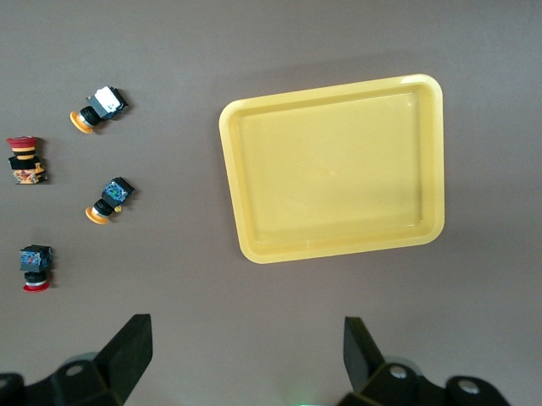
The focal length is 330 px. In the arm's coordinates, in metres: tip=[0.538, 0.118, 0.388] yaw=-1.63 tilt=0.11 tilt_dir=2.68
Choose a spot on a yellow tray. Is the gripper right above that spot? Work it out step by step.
Yellow tray: at (334, 249)
Spot straight below the gripper: (274, 189)
Offset right in the image ≈ 0.100 m
Offset up in the image ≈ -0.099 m
Image right, in the arm's axes = (cos(yaw), sin(yaw)) = (cos(-1.63), sin(-1.63)) = (-0.059, -0.998)
Image up, in the arm's axes = (-sin(yaw), cos(yaw)) = (0.998, -0.059)
Move = offset right * image right + offset up * image up = 0.100 * (-0.059, -0.998) + (-0.099) * (0.998, -0.059) = (-0.105, -0.094) m
New position = tip + move = (0.538, 0.118) + (-0.105, -0.094) = (0.433, 0.024) m
Distance to move = sqrt((-0.105)^2 + (-0.094)^2) = 0.141 m
Lined up (within 0.02 m)? 0.141 >= 0.02, so no
